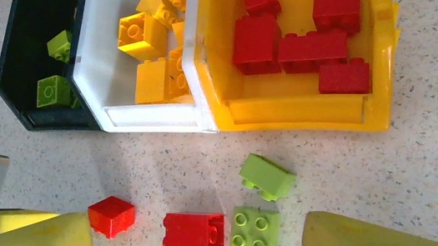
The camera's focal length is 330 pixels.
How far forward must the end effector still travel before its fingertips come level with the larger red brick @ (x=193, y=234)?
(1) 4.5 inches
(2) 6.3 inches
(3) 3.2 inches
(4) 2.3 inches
1
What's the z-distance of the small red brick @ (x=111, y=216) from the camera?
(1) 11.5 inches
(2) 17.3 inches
1
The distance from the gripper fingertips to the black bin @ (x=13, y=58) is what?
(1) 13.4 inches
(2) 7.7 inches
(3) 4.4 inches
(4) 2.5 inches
1
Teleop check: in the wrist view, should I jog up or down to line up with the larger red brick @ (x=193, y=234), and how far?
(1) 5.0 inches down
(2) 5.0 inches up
1
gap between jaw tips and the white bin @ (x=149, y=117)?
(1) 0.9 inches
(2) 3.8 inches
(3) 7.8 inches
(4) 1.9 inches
3
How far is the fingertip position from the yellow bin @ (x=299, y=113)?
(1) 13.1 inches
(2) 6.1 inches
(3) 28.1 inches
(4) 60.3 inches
2
